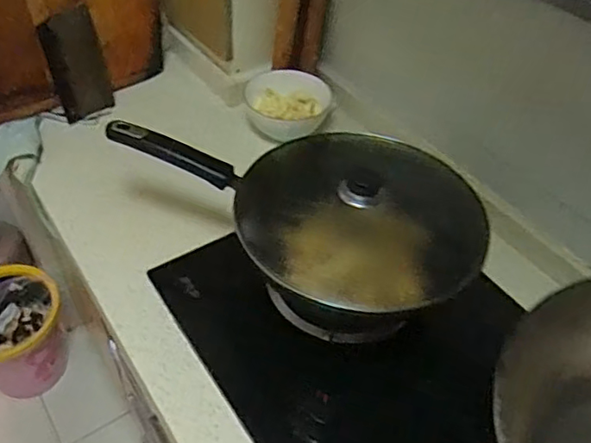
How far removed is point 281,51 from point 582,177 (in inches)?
22.34

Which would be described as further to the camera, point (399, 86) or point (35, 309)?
point (35, 309)

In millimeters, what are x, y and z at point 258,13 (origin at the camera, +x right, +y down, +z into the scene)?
(-67, -375, 1031)

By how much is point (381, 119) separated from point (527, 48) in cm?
27.5

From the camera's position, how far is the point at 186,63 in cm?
121.3

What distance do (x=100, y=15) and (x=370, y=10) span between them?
1.616 feet

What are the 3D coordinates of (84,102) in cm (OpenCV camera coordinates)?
(-39.7, -22.3, 106.3)

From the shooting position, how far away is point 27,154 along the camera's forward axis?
3.166 ft

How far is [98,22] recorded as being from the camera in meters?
1.040

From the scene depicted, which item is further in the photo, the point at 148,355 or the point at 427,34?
the point at 427,34

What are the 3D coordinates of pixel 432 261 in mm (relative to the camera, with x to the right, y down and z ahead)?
(163, 48, 694)

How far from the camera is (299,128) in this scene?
3.411ft

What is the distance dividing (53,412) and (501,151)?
130.4 cm

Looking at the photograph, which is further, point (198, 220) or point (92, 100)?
point (92, 100)

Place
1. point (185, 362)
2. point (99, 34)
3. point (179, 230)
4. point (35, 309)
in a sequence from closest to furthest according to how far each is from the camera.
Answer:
1. point (185, 362)
2. point (179, 230)
3. point (99, 34)
4. point (35, 309)

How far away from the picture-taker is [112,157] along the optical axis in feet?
3.425

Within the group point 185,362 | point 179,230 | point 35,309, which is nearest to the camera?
point 185,362

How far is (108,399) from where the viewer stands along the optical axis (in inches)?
61.02

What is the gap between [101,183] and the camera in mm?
996

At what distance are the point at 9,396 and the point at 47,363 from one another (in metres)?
0.161

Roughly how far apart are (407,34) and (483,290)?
0.504m

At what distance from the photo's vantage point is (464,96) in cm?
103.9

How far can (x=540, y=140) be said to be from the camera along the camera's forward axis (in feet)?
3.227
